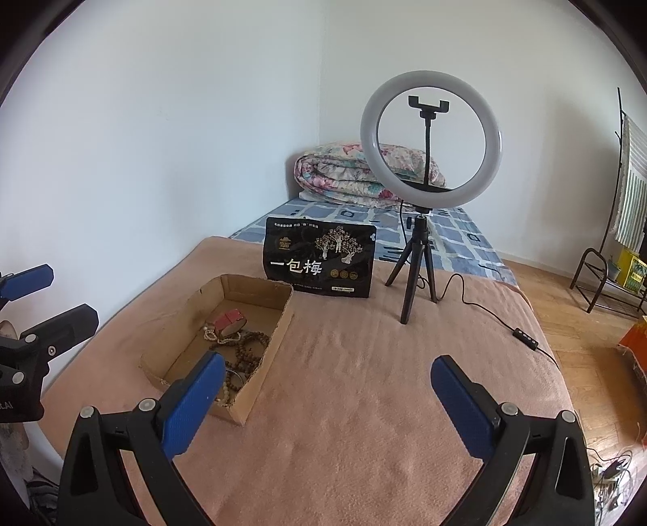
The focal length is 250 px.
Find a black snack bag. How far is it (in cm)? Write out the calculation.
Pixel: (326, 258)
Edges: (263, 251), (372, 262)
Span in the image = sqrt((372 - 263)^2 + (262 - 251)^2) = 110 px
True span: about 23.4 cm
Distance from the camera = focal length * true span / span in the image = 250 * 23.4 / 110 = 53.2 cm
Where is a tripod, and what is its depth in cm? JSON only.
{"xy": [416, 247], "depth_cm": 45.2}
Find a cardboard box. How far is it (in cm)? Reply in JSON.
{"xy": [180, 344], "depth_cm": 36.4}
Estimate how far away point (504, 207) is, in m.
1.372
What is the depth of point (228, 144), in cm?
71.1
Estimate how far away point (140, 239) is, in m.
0.486
